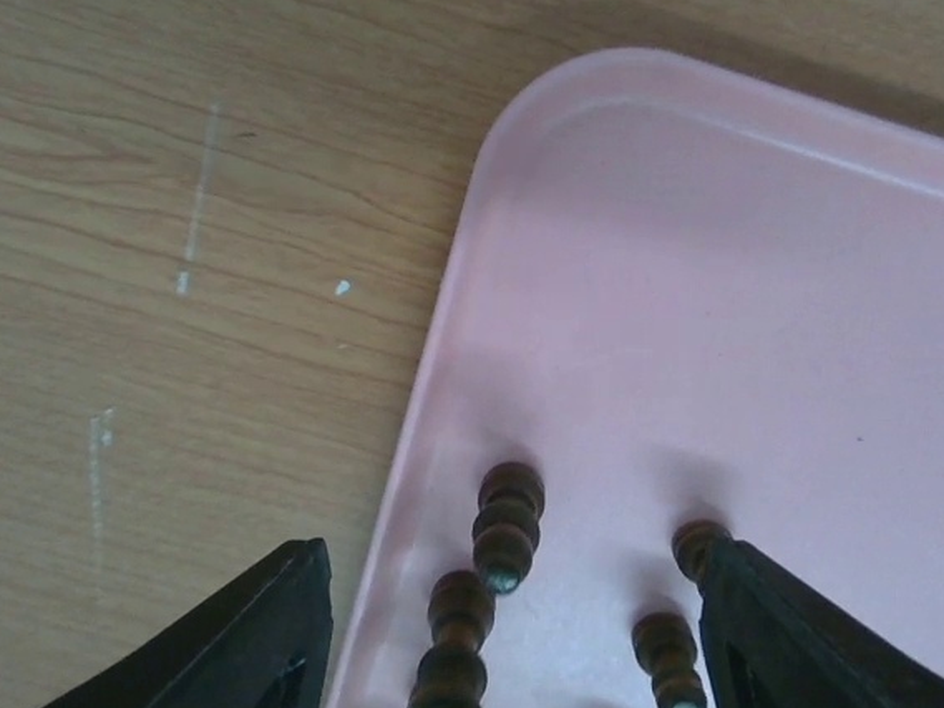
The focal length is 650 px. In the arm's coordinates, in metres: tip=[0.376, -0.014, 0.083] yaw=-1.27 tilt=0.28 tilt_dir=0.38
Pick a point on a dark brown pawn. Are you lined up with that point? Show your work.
Dark brown pawn: pixel (506, 534)
Spot straight below the gripper: (523, 444)
Error right in the picture ~ -0.003 m
Error up in the picture ~ -0.010 m
Picture right, in the arm's axes = (cos(yaw), sin(yaw)) = (cos(-1.27), sin(-1.27)) = (0.296, -0.955)
Picture up, in the arm's axes = (-sin(yaw), cos(yaw)) = (0.955, 0.296)
Move = error right * picture right + error up * picture up = -0.003 * (0.296, -0.955) + (-0.010) * (0.955, 0.296) = (-0.010, 0.000) m
Goal = tip + move = (0.376, -0.014) + (-0.010, 0.000) = (0.366, -0.014) m
Distance to move = sqrt((-0.010)**2 + 0.000**2) = 0.010 m
Lined up (within 0.02 m)? 0.010 < 0.02, so yes
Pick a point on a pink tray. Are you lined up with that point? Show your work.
Pink tray: pixel (739, 299)
Spot straight below the gripper: (523, 444)
Error right in the picture ~ 0.052 m
Error up in the picture ~ 0.036 m
Picture right, in the arm's axes = (cos(yaw), sin(yaw)) = (cos(-1.27), sin(-1.27)) = (0.296, -0.955)
Picture up, in the arm's axes = (-sin(yaw), cos(yaw)) = (0.955, 0.296)
Move = error right * picture right + error up * picture up = 0.052 * (0.296, -0.955) + 0.036 * (0.955, 0.296) = (0.050, -0.039) m
Goal = tip + move = (0.376, -0.014) + (0.050, -0.039) = (0.426, -0.053) m
Distance to move = sqrt(0.050**2 + (-0.039)**2) = 0.063 m
Lined up (within 0.02 m)? 0.063 >= 0.02, so no
